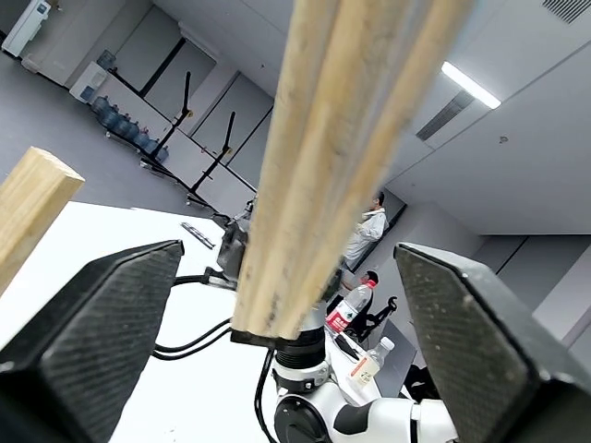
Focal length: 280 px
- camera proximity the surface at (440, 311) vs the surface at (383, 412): The surface at (440, 311)
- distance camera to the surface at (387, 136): 3.5 inches
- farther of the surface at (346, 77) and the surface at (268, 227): The surface at (268, 227)
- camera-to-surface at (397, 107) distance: 3.4 inches
